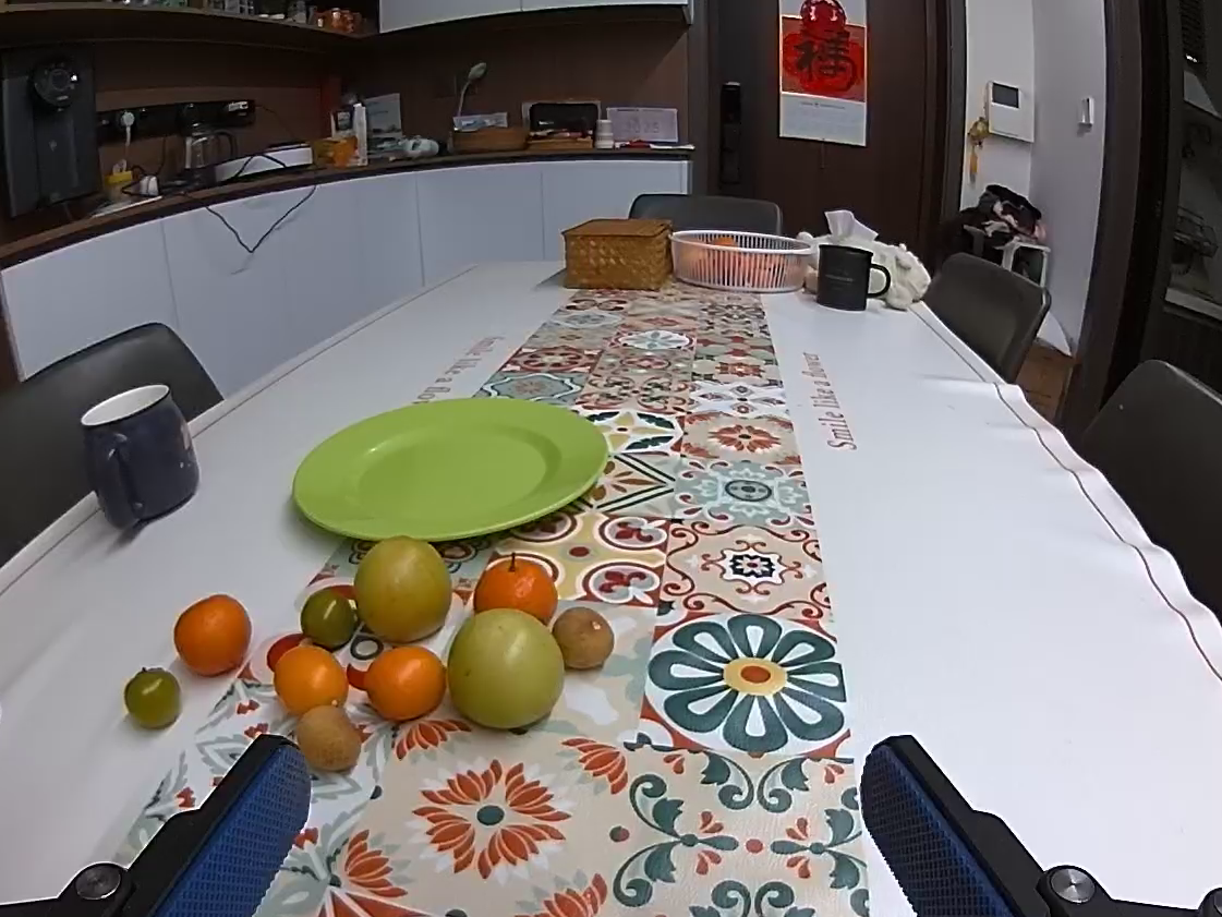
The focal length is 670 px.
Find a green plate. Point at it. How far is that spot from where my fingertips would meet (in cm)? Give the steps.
Where the fingertips would meet: at (591, 724), depth ≈ 12.9 cm
Green plate: at (451, 470), depth ≈ 47.8 cm
Forward = object depth − fingertip depth = 47.8 − 12.9 = 34.9 cm
Right of the fingertips ≈ -9.8 cm
Down from the fingertips ≈ -8.6 cm
Straight-line distance = √(forward² + right² + down²) = √(34.9² + (-9.8)² + (-8.6)²) = 37.3 cm
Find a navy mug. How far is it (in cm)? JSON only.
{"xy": [142, 465], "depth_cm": 41.5}
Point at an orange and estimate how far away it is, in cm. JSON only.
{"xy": [215, 632], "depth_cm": 28.9}
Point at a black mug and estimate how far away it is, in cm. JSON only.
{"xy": [845, 268], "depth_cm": 93.3}
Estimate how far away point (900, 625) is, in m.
0.329
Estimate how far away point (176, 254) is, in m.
1.053
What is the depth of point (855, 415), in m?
0.578
